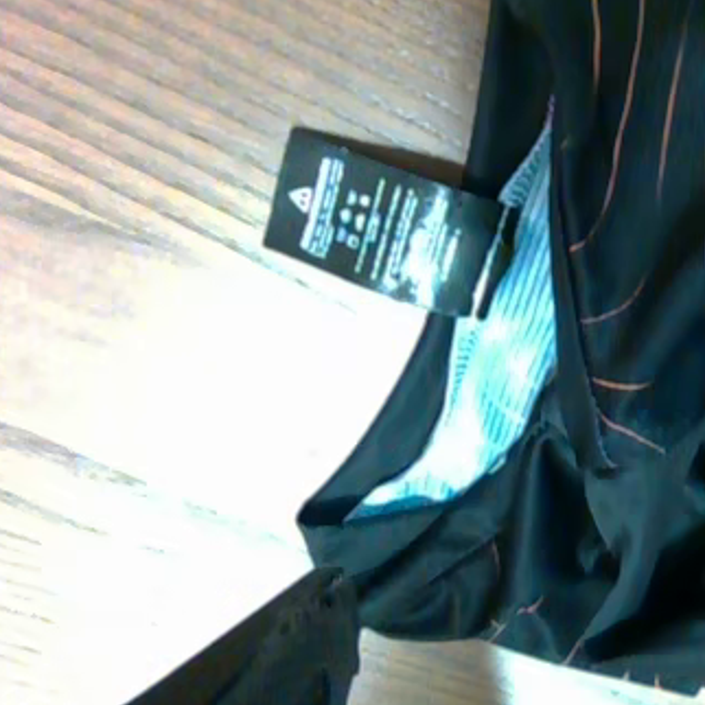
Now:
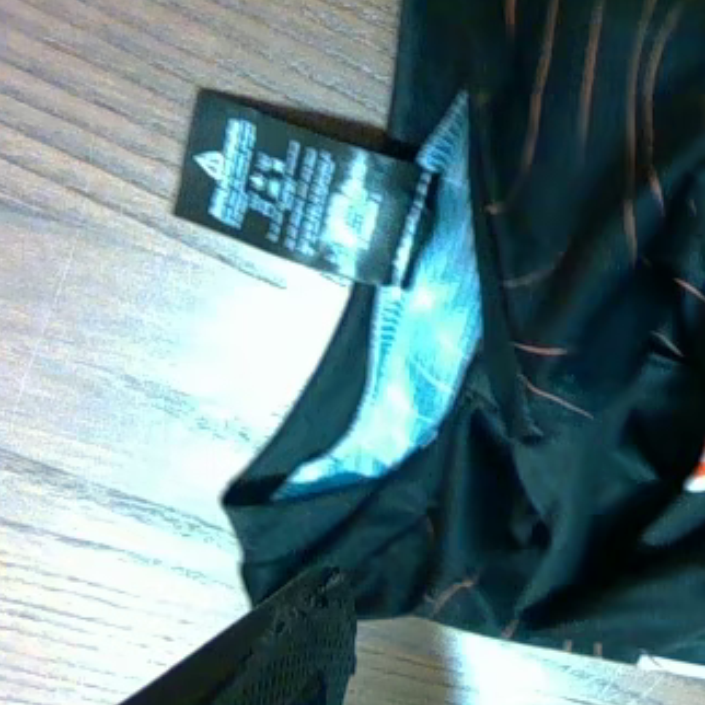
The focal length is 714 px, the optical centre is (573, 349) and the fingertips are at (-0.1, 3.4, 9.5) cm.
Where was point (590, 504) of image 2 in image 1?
[658, 537]
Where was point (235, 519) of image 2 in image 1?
[308, 538]
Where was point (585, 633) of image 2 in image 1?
[647, 665]
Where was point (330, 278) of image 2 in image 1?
[409, 308]
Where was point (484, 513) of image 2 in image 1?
[552, 542]
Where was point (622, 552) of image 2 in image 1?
[689, 586]
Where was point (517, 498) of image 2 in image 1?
[585, 528]
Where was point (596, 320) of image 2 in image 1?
[671, 357]
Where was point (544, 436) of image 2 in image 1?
[616, 469]
